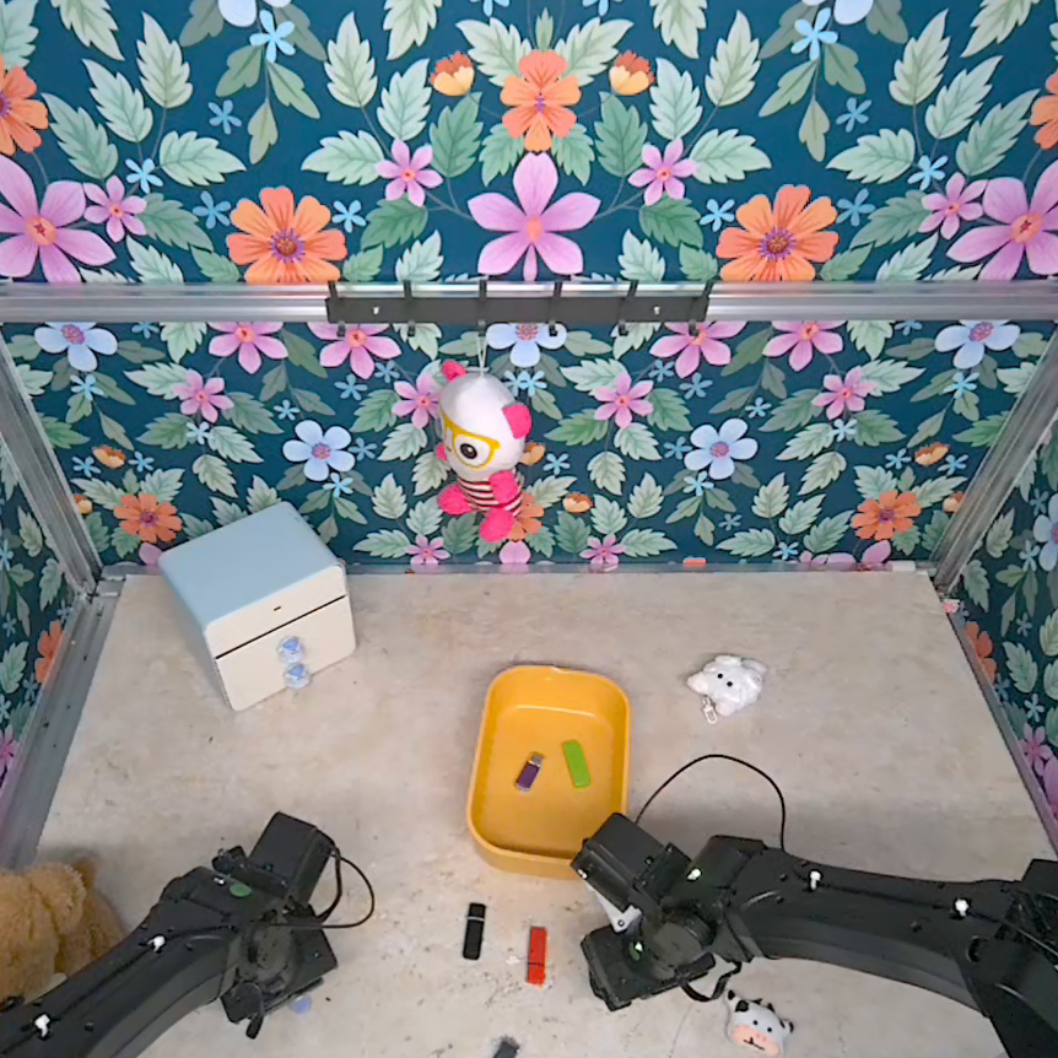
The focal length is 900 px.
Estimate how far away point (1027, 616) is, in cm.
109.5
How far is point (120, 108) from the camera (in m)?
0.819
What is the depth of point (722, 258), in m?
0.936
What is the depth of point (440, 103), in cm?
81.5
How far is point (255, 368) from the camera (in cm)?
103.2
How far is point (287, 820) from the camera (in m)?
0.730
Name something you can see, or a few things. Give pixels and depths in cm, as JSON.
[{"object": "small cow figurine", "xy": [759, 1027], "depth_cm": 82.5}, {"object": "black hook rail", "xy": [408, 308], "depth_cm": 93.6}, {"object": "white plush sheep toy", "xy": [730, 686], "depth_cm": 106.5}, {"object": "pink white doll toy", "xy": [485, 425], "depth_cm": 97.9}]
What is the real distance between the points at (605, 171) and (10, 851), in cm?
94.7
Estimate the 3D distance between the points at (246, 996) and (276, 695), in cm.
39.6
